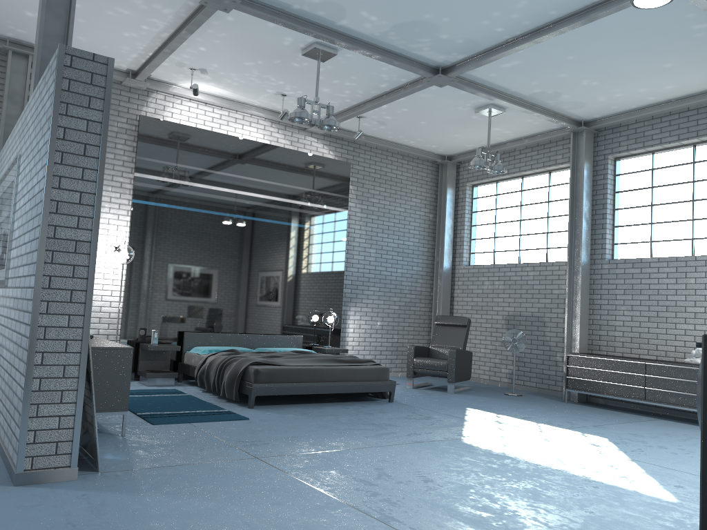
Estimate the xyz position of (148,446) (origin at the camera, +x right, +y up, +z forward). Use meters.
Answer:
(-1.49, -1.32, 4.44)

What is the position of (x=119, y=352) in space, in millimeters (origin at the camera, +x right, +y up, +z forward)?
(-1801, -671, 4705)

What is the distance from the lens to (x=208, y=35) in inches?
265

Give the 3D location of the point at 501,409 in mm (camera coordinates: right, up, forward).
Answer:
(1779, -1737, 7353)

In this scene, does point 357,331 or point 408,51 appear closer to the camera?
point 408,51

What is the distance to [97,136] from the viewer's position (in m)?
3.64

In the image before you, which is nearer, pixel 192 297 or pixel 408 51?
pixel 408 51

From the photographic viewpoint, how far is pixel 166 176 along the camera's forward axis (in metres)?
8.27

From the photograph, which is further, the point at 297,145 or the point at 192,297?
the point at 297,145

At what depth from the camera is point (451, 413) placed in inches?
270

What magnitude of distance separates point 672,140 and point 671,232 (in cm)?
121

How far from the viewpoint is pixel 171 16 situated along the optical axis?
20.9ft

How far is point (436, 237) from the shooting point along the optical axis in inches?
439

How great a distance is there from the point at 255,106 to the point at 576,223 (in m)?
4.98

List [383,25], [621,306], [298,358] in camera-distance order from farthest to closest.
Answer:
[621,306], [298,358], [383,25]

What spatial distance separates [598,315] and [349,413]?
424 centimetres

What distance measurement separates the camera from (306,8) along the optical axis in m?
6.02

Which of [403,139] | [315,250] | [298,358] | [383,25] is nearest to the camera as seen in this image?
[383,25]

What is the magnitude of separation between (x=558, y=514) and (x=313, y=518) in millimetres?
1379

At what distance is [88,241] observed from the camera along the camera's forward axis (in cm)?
360

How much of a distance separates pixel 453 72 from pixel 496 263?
4.31 m

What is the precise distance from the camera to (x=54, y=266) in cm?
349

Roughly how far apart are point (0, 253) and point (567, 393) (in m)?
6.94
